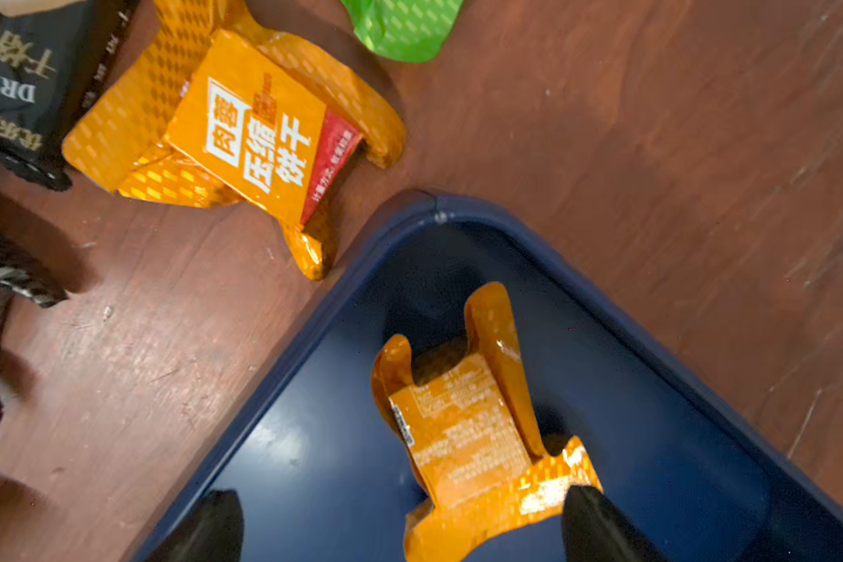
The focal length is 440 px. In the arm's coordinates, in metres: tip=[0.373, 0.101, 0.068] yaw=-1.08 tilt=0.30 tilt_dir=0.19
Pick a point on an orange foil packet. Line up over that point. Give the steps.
Orange foil packet: at (467, 445)
Spot straight below the gripper: (401, 432)
Offset right in the image ≈ 0.020 m
Offset up in the image ≈ -0.004 m
Image right, in the arm's axes = (cos(yaw), sin(yaw)) = (cos(-1.08), sin(-1.08)) = (0.471, -0.882)
Image up, in the arm's axes = (-sin(yaw), cos(yaw)) = (0.882, 0.471)
Move = offset right * image right + offset up * image up = 0.020 * (0.471, -0.882) + (-0.004) * (0.882, 0.471) = (0.006, -0.020) m
Goal = tip + move = (0.373, 0.101) + (0.006, -0.020) = (0.379, 0.081) m
Distance to move = sqrt(0.006^2 + (-0.020)^2) = 0.021 m
Lined up to begin with (within 0.02 m)? 0.021 >= 0.02, so no
